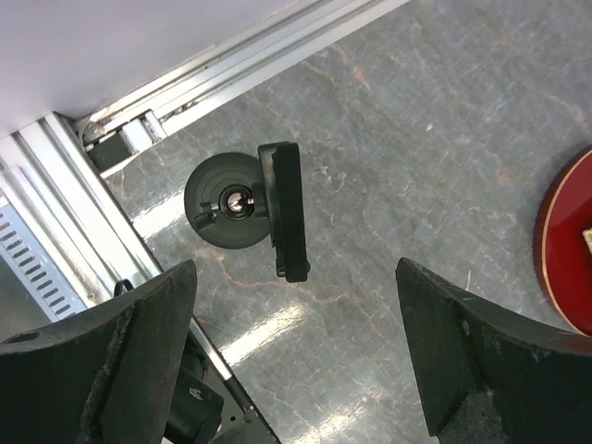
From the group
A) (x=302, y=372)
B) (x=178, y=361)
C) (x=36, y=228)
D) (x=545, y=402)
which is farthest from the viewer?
(x=302, y=372)

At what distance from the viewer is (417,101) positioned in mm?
460

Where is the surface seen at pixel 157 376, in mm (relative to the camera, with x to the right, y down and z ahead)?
(-43, 46, 108)

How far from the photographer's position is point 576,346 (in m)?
0.064

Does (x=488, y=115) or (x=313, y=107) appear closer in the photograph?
(x=313, y=107)

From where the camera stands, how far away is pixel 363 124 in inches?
17.73

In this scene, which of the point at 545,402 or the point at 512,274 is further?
the point at 512,274

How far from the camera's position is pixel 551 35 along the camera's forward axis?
48.6cm

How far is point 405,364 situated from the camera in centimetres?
48.6

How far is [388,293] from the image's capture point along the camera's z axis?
1.553 ft

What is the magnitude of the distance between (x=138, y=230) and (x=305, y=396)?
0.959 feet

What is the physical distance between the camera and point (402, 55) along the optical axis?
452 millimetres

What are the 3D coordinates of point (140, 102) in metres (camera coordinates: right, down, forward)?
(-0.189, -0.142, 0.423)

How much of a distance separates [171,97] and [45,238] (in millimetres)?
211

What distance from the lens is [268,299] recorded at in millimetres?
446

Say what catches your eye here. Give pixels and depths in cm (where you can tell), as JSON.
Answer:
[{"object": "aluminium rail", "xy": [55, 213], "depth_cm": 39.6}, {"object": "phone", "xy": [285, 208]}]

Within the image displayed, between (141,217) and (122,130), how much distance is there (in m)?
0.105

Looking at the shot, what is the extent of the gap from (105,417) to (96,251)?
37.8 cm
